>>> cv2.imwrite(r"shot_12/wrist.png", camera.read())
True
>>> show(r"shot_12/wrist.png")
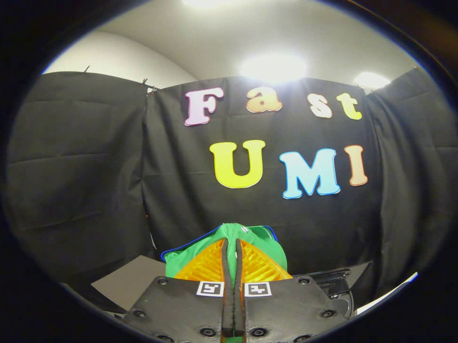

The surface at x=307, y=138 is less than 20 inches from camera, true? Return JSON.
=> {"result": false}
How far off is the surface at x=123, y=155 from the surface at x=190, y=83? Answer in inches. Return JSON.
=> {"result_in": 29.0}
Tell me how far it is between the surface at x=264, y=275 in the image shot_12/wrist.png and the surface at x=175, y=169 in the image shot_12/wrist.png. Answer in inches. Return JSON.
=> {"result_in": 35.8}
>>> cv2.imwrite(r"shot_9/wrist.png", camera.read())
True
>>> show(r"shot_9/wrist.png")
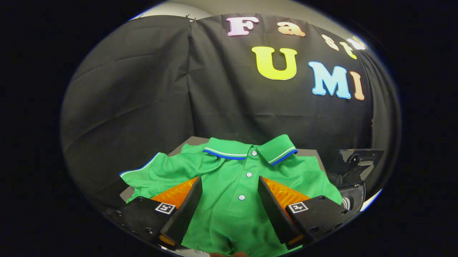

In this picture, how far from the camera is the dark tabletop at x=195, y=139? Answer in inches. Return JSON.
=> {"result_in": 14.6}
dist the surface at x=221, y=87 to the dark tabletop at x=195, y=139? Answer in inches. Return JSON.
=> {"result_in": 20.3}
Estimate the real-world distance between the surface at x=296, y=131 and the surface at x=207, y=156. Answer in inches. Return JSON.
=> {"result_in": 28.9}
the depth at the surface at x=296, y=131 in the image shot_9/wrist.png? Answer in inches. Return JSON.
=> {"result_in": 29.3}
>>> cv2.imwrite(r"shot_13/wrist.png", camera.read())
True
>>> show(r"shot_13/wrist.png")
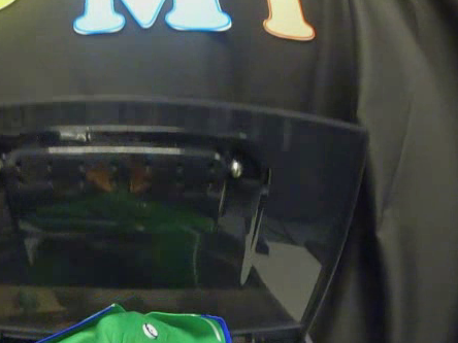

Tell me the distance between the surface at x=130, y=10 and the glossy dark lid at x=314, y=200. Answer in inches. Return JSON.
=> {"result_in": 26.4}
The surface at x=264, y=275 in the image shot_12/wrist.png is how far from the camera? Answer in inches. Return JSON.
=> {"result_in": 2.9}
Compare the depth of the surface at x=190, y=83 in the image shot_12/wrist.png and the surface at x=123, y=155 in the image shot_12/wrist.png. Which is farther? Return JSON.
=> {"result": "surface at x=190, y=83 in the image shot_12/wrist.png"}
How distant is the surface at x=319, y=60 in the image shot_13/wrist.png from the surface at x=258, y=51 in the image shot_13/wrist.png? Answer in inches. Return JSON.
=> {"result_in": 7.7}
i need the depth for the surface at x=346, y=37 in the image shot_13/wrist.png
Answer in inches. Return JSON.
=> {"result_in": 32.9}
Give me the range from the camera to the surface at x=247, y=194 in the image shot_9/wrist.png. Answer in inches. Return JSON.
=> {"result_in": 6.1}
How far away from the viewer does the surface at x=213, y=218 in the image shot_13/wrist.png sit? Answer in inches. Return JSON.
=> {"result_in": 8.4}
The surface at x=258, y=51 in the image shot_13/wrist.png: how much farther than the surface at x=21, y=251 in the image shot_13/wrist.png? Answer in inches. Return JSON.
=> {"result_in": 24.1}
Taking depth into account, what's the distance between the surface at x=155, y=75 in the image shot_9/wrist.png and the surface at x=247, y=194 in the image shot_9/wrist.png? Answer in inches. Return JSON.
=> {"result_in": 29.2}
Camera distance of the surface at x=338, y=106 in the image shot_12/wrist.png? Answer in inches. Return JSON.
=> {"result_in": 31.7}
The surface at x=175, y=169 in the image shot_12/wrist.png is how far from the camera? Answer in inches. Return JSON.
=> {"result_in": 35.8}
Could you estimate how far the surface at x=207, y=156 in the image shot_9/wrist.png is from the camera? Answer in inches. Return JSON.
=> {"result_in": 8.6}
